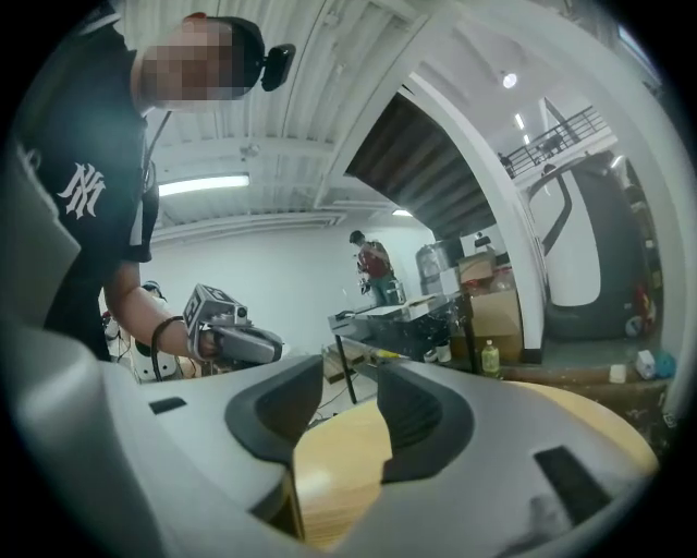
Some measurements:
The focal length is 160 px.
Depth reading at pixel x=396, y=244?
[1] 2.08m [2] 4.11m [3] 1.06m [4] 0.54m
2
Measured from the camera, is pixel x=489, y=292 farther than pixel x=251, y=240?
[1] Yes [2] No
2
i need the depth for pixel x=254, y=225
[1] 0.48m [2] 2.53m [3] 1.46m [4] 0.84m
2
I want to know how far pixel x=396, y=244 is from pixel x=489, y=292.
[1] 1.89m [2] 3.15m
2
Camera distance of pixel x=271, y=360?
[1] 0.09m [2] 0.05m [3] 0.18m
3
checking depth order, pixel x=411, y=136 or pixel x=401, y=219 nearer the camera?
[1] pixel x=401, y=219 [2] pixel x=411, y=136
2
